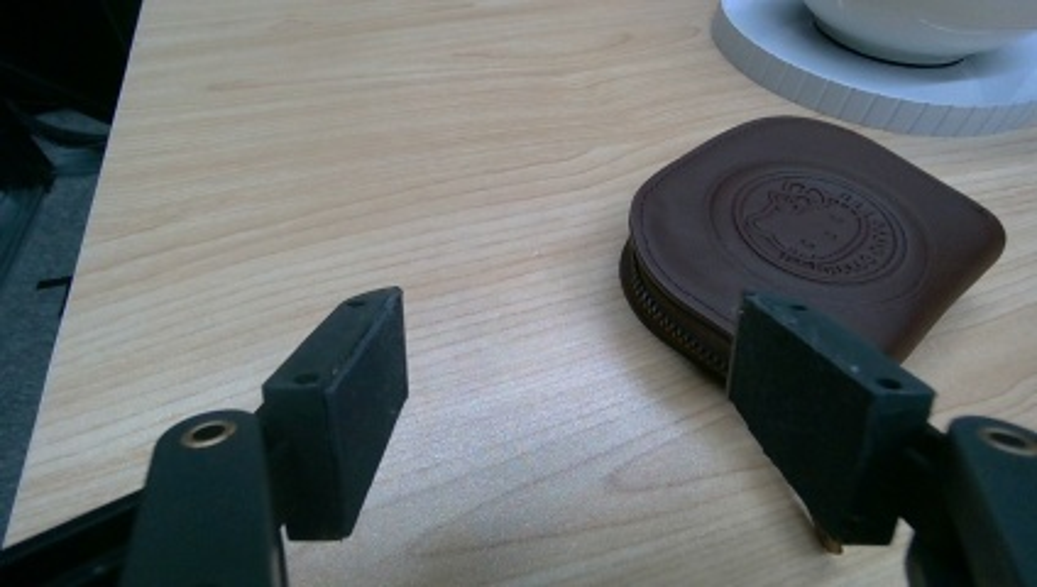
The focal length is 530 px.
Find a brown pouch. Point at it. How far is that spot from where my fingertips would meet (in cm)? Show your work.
Where the fingertips would meet: pixel (564, 329), depth ≈ 11.4 cm
Brown pouch: pixel (791, 214), depth ≈ 16.1 cm
Ahead = object depth − fingertip depth = 16.1 − 11.4 = 4.7 cm
Right of the fingertips ≈ 7.3 cm
Down from the fingertips ≈ -3.2 cm
Total distance = √(ahead² + right² + down²) = √(4.7² + 7.3² + (-3.2)²) = 9.3 cm
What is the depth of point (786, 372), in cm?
8.3
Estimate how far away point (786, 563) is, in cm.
12.3
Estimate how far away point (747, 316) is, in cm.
9.4
